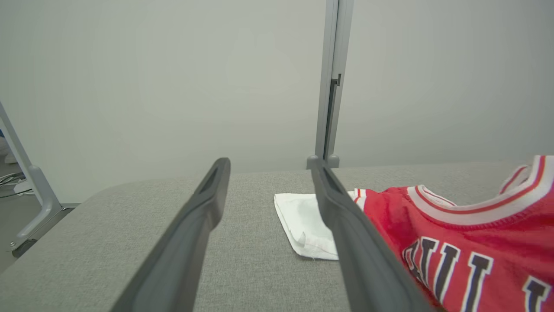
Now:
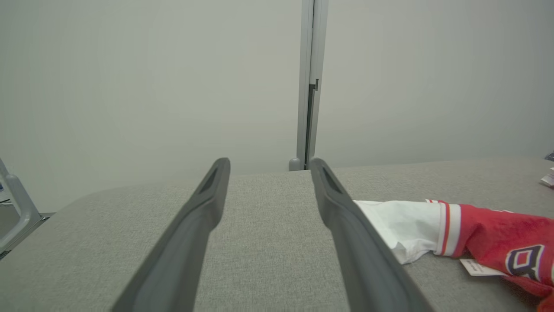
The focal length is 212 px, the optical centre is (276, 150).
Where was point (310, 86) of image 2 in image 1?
[332, 81]
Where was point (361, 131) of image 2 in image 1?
[383, 128]
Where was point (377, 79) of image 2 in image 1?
[402, 75]
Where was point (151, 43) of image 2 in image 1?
[171, 36]
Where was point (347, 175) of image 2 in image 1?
[374, 175]
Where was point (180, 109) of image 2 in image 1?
[199, 104]
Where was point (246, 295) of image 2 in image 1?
[279, 300]
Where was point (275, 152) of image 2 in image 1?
[293, 149]
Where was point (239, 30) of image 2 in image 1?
[260, 22]
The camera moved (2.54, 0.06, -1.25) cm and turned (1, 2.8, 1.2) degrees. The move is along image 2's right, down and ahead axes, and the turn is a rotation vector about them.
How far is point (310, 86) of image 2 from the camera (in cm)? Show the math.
Match in image 1: (332, 81)
Lens distortion: small
Without the rotation = (332, 81) rotated by (-1, -2.8, -1.2) degrees = (319, 85)
Parallax in x = 319 - 310 = 9 px, too small to triangulate
Depth by eye: about 64.1 cm
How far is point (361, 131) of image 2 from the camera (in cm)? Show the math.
Match in image 1: (383, 128)
Lens distortion: small
Without the rotation = (383, 128) rotated by (-1, -2.8, -1.2) degrees = (370, 130)
Parallax in x = 370 - 361 = 9 px, too small to triangulate
Depth by eye: about 70.7 cm
